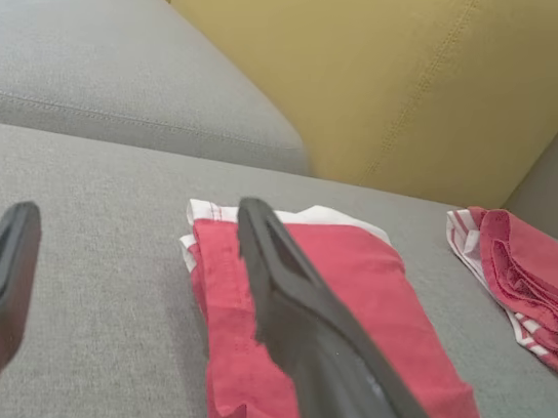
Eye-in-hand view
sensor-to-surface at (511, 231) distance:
484 mm.
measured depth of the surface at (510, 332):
439 mm.
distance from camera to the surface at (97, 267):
285 mm.
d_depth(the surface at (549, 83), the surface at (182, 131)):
134 mm.
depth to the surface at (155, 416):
228 mm.
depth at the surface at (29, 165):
349 mm.
